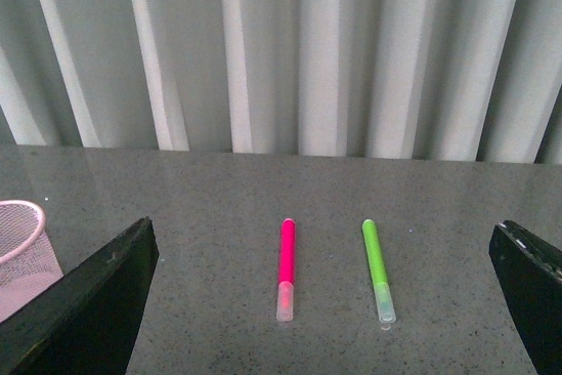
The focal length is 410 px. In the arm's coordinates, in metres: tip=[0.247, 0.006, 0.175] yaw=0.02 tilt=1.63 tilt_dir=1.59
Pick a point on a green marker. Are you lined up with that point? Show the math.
Green marker: pixel (377, 283)
Spot straight below the gripper: below the image
Error right in the image ≈ 0.079 m
Error up in the image ≈ 0.222 m
Image right, in the arm's axes = (cos(yaw), sin(yaw)) = (cos(0.02), sin(0.02)) = (1.000, 0.020)
Image up, in the arm's axes = (-sin(yaw), cos(yaw)) = (-0.020, 1.000)
Move = error right × image right + error up × image up = 0.079 × (1.000, 0.020) + 0.222 × (-0.020, 1.000) = (0.075, 0.224) m
Target = tip + move = (0.247, 0.006) + (0.075, 0.224) = (0.322, 0.230) m
Length of the move = √(0.075² + 0.224²) = 0.236 m
Lined up (within 0.02 m)? 0.236 ≥ 0.02, so no
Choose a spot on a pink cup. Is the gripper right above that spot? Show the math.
Pink cup: pixel (1, 261)
Spot straight below the gripper: below the image
Error right in the image ≈ -0.219 m
Error up in the image ≈ 0.144 m
Image right, in the arm's axes = (cos(yaw), sin(yaw)) = (cos(0.02), sin(0.02)) = (1.000, 0.020)
Image up, in the arm's axes = (-sin(yaw), cos(yaw)) = (-0.020, 1.000)
Move = error right × image right + error up × image up = -0.219 × (1.000, 0.020) + 0.144 × (-0.020, 1.000) = (-0.222, 0.140) m
Target = tip + move = (0.247, 0.006) + (-0.222, 0.140) = (0.025, 0.146) m
Length of the move = √((-0.222)² + 0.140²) = 0.262 m
Lined up (within 0.02 m)? 0.262 ≥ 0.02, so no
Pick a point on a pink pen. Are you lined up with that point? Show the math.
Pink pen: pixel (285, 267)
Spot straight below the gripper: below the image
Error right in the image ≈ -0.013 m
Error up in the image ≈ 0.240 m
Image right, in the arm's axes = (cos(yaw), sin(yaw)) = (cos(0.02), sin(0.02)) = (1.000, 0.020)
Image up, in the arm's axes = (-sin(yaw), cos(yaw)) = (-0.020, 1.000)
Move = error right × image right + error up × image up = -0.013 × (1.000, 0.020) + 0.240 × (-0.020, 1.000) = (-0.018, 0.240) m
Target = tip + move = (0.247, 0.006) + (-0.018, 0.240) = (0.229, 0.246) m
Length of the move = √((-0.018)² + 0.240²) = 0.241 m
Lined up (within 0.02 m)? 0.241 ≥ 0.02, so no
